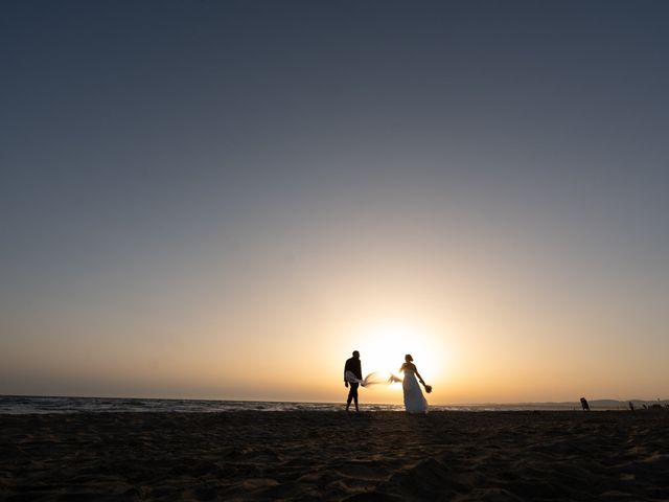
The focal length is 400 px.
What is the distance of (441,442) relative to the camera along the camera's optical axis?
20.6 ft

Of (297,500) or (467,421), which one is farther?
(467,421)

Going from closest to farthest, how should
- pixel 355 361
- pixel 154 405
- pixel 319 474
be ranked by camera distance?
1. pixel 319 474
2. pixel 355 361
3. pixel 154 405

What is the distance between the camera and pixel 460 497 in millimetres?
3211

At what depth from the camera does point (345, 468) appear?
4.37 m

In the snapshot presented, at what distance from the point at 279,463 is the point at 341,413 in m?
11.7

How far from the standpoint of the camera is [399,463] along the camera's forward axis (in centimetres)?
448

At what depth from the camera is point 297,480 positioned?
3.88m

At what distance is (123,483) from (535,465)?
166 inches

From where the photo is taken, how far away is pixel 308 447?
6.27 meters

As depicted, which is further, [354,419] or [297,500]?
[354,419]

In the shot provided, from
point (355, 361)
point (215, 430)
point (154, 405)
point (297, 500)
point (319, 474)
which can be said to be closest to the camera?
point (297, 500)

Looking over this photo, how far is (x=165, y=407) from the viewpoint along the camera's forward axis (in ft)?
84.5

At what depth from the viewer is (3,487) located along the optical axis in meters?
3.79

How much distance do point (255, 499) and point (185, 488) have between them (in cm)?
88

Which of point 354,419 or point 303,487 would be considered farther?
point 354,419

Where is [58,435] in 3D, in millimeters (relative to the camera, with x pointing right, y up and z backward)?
(-5244, -3499, -7492)

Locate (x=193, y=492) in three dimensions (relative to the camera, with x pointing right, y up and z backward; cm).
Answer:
(-127, -218, -357)

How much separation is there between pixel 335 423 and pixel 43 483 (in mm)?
8107

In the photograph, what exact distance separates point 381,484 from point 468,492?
75 cm

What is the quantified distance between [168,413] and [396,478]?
40.5 feet

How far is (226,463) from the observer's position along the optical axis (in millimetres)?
4820

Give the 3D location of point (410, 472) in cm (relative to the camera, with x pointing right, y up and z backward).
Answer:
(75, -218, -389)
